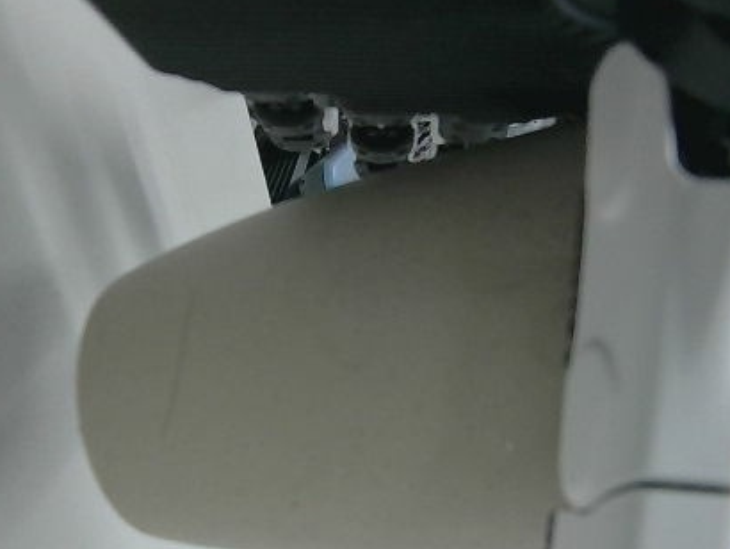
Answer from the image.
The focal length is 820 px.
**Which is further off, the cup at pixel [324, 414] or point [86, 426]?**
point [86, 426]

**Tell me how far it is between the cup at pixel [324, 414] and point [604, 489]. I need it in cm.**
4.5

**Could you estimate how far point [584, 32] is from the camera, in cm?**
8.1

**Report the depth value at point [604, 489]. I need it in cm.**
8.2

